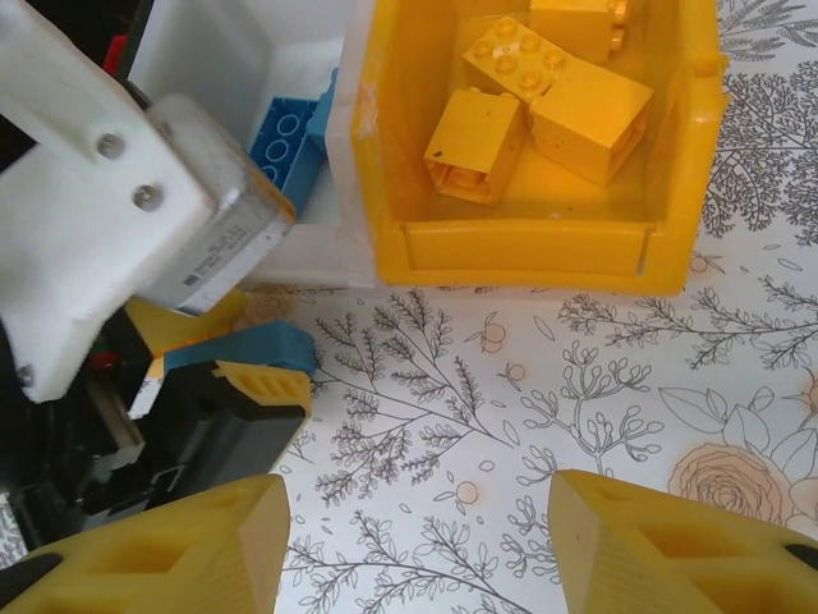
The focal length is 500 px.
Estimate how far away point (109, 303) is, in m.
0.112
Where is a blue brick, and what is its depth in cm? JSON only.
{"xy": [283, 152], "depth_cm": 27.1}
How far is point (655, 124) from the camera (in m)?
0.199
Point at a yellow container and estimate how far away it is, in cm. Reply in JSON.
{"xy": [560, 229], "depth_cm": 18.4}
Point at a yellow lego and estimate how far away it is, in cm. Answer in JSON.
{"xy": [476, 146], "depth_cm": 21.7}
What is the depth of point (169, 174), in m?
0.107
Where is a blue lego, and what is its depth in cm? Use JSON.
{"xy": [276, 344], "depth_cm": 21.9}
